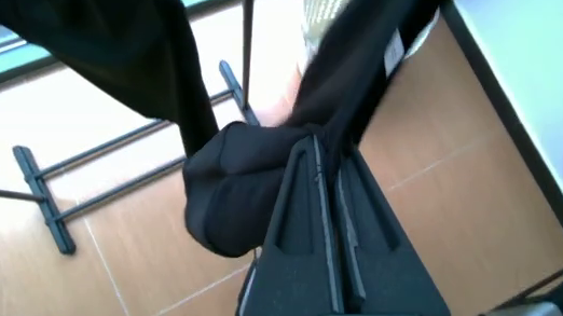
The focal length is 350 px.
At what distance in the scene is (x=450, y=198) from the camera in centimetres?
142.7

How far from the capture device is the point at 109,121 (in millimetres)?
1340

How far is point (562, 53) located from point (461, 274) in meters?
0.904

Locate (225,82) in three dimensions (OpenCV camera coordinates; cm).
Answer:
(-21.8, -29.9, 140.5)

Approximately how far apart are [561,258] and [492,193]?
0.413m

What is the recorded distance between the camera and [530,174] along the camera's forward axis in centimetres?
148.3

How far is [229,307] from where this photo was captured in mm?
1265

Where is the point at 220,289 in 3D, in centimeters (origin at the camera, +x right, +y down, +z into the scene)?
(-22.1, 48.0, 127.7)

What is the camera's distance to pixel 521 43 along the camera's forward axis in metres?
1.319

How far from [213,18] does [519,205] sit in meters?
1.525

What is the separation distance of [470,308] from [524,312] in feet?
3.658

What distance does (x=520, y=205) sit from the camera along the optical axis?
1452mm

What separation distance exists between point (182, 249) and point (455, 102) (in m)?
1.287

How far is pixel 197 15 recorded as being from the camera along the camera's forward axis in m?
1.459

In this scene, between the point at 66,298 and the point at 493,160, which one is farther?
the point at 493,160

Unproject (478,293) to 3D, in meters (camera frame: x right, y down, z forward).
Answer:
(0.798, 0.552, 1.363)

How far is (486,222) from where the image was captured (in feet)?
4.669

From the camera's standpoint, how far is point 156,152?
4.389 ft

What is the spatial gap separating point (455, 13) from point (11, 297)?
80.64 inches
